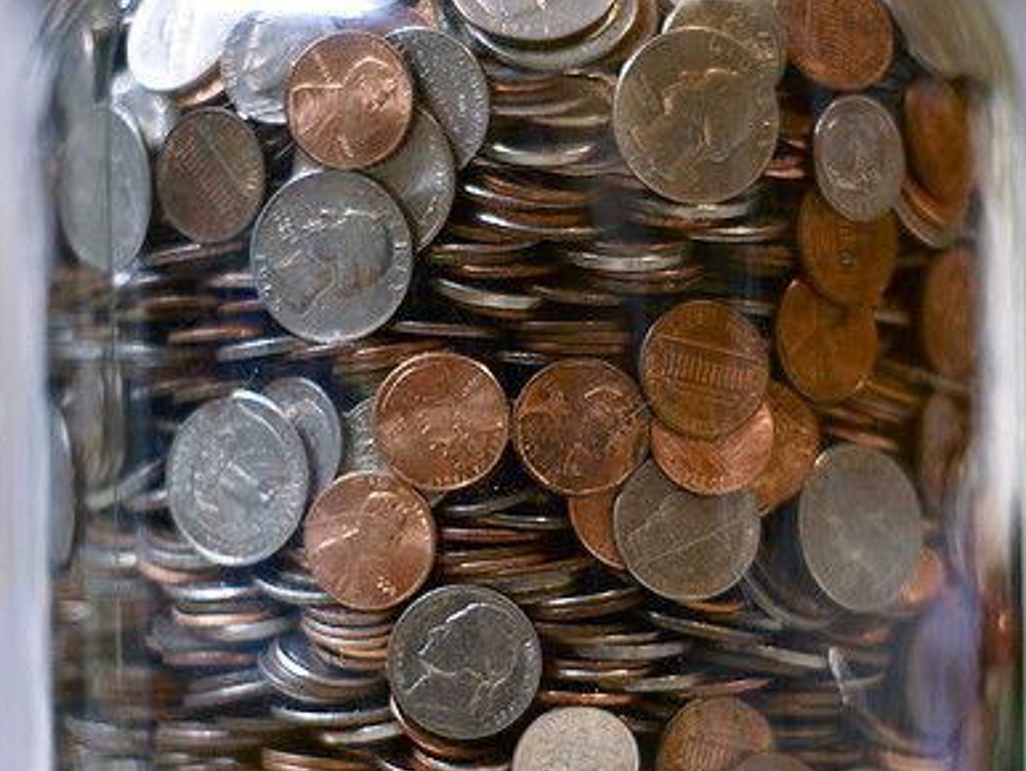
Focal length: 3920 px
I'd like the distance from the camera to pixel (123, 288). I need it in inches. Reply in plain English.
The estimated depth of pixel (123, 288) from the camera is 22.6 in.
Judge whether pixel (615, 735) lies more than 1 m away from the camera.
no
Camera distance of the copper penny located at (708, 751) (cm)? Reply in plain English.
Along the camera's viewing axis, the copper penny located at (708, 751) is 54.7 cm out.
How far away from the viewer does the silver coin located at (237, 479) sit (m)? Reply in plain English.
The silver coin located at (237, 479) lies at roughly 0.554 m from the camera.
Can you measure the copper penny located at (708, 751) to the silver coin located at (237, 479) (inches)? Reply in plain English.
The vector from the copper penny located at (708, 751) to the silver coin located at (237, 479) has a length of 3.0 in.
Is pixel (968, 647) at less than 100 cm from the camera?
yes
